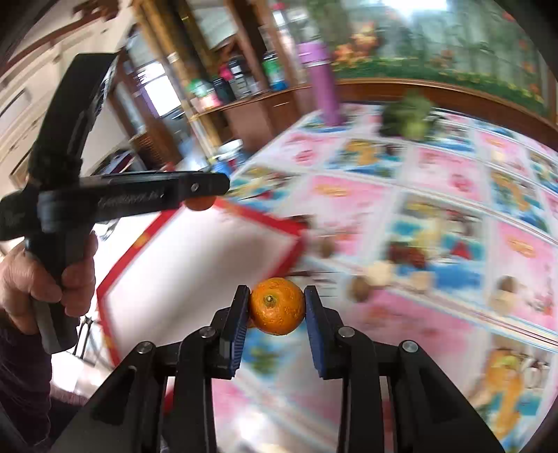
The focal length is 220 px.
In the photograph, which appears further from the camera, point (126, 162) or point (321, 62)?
point (126, 162)

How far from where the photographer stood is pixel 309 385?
0.143m

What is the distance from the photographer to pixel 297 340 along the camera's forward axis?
0.578 feet

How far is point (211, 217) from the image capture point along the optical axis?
333 mm

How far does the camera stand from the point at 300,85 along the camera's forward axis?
3.889 ft

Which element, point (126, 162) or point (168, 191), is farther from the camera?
point (126, 162)

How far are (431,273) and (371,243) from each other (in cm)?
7.6

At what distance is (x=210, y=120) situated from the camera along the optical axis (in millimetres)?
1834

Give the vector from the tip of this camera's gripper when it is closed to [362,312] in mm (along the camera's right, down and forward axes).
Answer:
(77, 33, 47)

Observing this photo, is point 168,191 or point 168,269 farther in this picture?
point 168,269

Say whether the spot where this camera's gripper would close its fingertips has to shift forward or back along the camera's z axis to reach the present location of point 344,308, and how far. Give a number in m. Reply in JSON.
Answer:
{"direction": "forward", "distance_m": 0.055}

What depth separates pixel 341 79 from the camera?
1009mm

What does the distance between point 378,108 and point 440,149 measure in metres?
0.271

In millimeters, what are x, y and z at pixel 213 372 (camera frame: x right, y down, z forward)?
(-23, 50, 65)

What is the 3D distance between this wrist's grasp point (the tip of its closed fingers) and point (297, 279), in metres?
0.096

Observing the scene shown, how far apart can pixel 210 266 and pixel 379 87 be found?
126.2 centimetres

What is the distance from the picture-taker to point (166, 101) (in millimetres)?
3883

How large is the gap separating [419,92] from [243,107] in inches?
46.91

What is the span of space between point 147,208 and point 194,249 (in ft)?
0.678

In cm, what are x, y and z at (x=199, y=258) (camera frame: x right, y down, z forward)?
(-10.3, 3.1, 27.5)

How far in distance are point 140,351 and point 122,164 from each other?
380.3 centimetres

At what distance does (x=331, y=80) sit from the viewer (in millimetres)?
390

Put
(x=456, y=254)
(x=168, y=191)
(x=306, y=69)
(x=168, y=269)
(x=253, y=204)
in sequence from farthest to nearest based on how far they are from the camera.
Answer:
1. (x=306, y=69)
2. (x=253, y=204)
3. (x=168, y=269)
4. (x=456, y=254)
5. (x=168, y=191)

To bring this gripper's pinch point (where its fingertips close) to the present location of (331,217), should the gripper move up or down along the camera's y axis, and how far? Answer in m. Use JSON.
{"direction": "up", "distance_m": 0.059}

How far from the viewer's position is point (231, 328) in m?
0.083

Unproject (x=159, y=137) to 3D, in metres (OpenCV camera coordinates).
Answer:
(-1.966, -1.649, 2.957)

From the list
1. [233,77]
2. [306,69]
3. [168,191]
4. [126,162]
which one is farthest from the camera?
[126,162]
